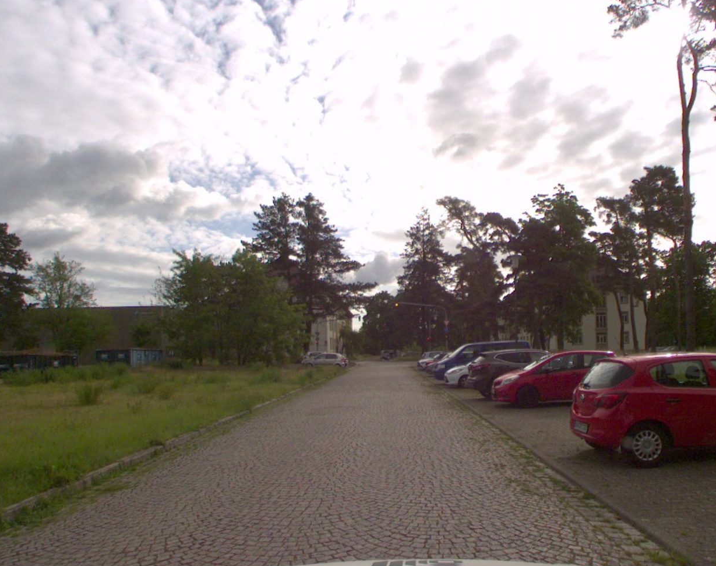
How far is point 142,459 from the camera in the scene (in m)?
8.94

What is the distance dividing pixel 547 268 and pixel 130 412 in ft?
138

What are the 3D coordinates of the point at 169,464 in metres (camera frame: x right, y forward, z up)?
(-2.69, 8.22, -2.61)

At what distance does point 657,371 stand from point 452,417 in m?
5.24

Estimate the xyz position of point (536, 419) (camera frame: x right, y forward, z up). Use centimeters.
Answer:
(398, 1194, -297)

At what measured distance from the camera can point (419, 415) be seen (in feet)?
42.7

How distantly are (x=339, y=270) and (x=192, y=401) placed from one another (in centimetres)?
5525

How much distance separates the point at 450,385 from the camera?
83.9 feet

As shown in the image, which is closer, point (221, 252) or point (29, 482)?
point (29, 482)

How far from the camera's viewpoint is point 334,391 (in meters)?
23.0

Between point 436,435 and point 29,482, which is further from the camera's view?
point 436,435

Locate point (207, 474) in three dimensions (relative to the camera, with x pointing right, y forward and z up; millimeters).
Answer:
(-1937, 7390, -2487)

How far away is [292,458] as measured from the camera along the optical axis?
26.1ft

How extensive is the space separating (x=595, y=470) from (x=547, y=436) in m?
2.78

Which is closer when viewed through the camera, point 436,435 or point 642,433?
point 642,433

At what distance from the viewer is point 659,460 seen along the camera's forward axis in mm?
7057

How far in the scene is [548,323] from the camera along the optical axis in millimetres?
61464

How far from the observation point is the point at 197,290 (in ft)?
158

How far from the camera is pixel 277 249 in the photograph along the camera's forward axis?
222 feet

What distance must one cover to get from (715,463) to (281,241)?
64352 mm

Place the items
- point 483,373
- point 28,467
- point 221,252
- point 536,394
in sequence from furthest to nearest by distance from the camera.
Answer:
point 221,252 > point 483,373 > point 536,394 > point 28,467

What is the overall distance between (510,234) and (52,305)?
60.7 metres

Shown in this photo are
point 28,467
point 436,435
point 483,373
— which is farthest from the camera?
point 483,373
